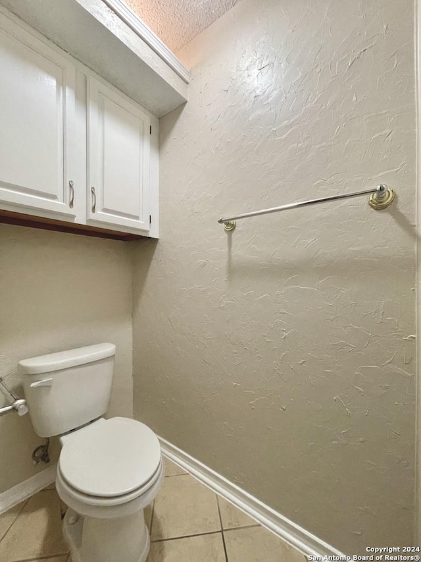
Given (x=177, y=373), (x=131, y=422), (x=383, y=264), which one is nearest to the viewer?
(x=383, y=264)

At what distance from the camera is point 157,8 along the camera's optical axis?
111 cm

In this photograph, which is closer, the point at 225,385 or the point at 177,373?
the point at 225,385

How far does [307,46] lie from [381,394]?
1284 millimetres

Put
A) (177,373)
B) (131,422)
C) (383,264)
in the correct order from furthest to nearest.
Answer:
(177,373) > (131,422) > (383,264)

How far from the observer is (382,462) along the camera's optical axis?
742mm

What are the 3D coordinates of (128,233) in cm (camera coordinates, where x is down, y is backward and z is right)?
(-26, -127, -45)

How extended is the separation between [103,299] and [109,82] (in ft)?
3.76

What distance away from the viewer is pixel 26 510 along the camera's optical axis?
1037 millimetres

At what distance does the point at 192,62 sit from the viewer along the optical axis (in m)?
1.24

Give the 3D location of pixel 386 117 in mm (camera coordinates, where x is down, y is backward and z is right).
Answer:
(-517, -729, 557)

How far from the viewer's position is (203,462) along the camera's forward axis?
121 cm

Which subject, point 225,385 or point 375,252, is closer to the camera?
point 375,252

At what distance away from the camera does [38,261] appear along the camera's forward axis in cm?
117

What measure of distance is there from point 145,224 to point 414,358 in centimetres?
129

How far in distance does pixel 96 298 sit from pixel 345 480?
4.71 ft

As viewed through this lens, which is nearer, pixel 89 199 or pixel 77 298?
pixel 89 199

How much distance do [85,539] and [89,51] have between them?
6.34 ft

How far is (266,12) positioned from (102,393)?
1907 mm

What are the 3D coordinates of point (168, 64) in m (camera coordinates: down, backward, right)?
(-1.08, -1.15, -0.21)

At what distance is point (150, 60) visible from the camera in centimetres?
107

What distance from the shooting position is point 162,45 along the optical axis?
109 cm

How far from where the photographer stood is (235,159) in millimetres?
1064
